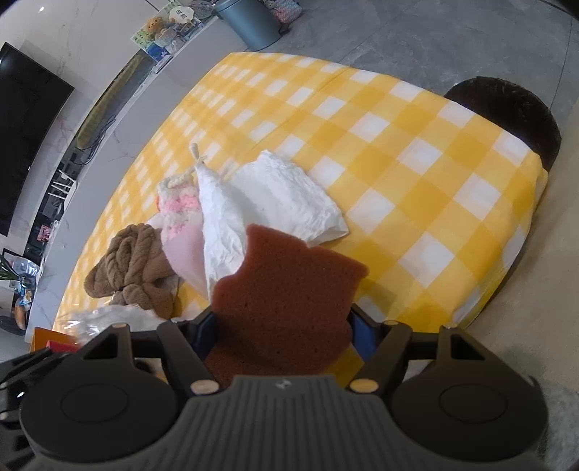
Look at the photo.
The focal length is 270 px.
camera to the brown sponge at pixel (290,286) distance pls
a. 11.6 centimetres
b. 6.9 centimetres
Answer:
a. 11.6 centimetres
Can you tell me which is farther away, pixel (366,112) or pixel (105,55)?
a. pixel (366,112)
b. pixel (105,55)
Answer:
b. pixel (105,55)
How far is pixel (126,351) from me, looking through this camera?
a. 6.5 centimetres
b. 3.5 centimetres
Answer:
a. 6.5 centimetres
